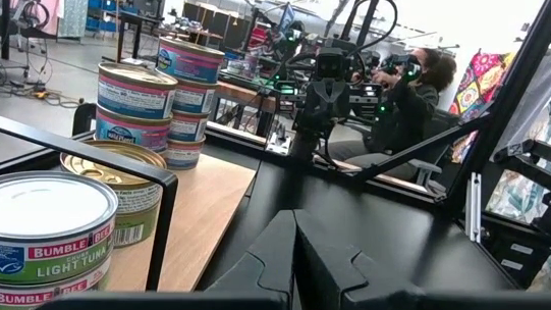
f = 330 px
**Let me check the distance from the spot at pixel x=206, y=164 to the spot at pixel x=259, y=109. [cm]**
139.0 centimeters

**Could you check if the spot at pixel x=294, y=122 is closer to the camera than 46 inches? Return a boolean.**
True

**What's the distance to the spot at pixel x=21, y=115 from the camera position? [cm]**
282.5 centimeters

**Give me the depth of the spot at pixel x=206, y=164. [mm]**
509 millimeters

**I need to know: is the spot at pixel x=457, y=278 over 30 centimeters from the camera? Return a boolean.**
True

